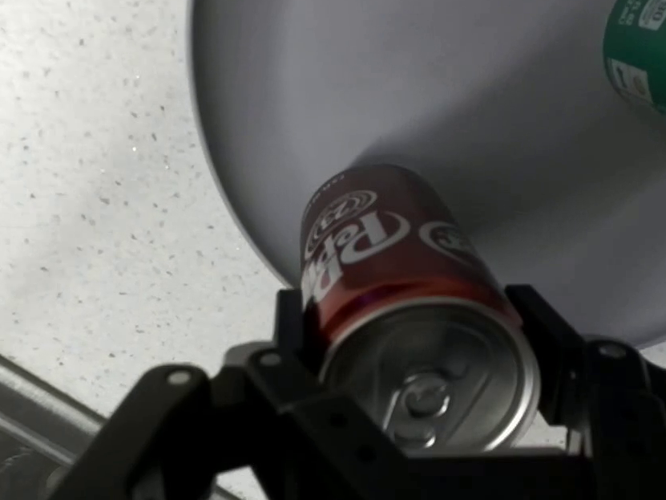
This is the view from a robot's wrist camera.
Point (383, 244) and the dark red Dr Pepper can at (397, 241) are 4 mm apart.
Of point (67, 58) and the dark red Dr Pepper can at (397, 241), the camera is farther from point (67, 58).
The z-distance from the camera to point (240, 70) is 215 mm.
